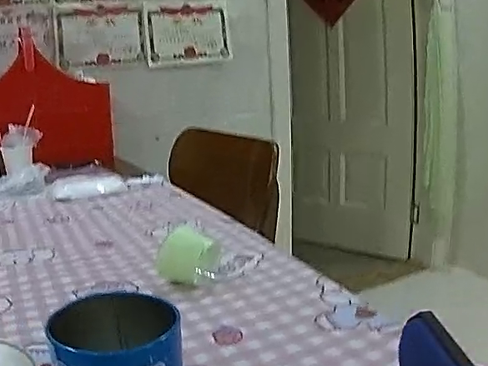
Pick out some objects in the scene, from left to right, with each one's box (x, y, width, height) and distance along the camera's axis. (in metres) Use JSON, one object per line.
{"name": "white paper cup", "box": [0, 143, 34, 34], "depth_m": 1.063}
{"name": "light green cup", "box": [156, 224, 65, 61], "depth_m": 0.520}
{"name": "brown wooden chair", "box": [168, 128, 111, 114], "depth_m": 1.033}

